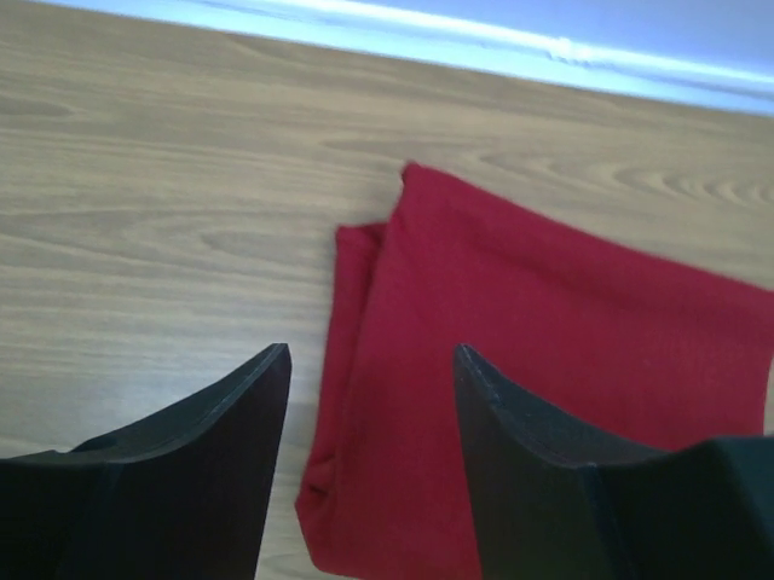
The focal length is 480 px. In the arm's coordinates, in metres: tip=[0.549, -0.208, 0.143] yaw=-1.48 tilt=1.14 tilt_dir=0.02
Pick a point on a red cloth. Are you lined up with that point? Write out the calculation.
Red cloth: at (651, 347)
Where the gripper would land if it went straight down: (351, 381)
Error right in the image ≈ 0.176 m
Error up in the image ≈ 0.020 m
Image right, in the arm's axes = (cos(yaw), sin(yaw)) = (cos(-1.48), sin(-1.48)) = (0.091, -0.996)
Image up, in the arm's axes = (-sin(yaw), cos(yaw)) = (0.996, 0.091)
Move = error right × image right + error up × image up = 0.176 × (0.091, -0.996) + 0.020 × (0.996, 0.091) = (0.036, -0.173) m
New position = tip + move = (0.549, -0.208) + (0.036, -0.173) = (0.585, -0.381) m
Distance to move = √(0.036² + (-0.173)²) = 0.177 m
Lined up (within 0.02 m)? 0.177 ≥ 0.02, so no
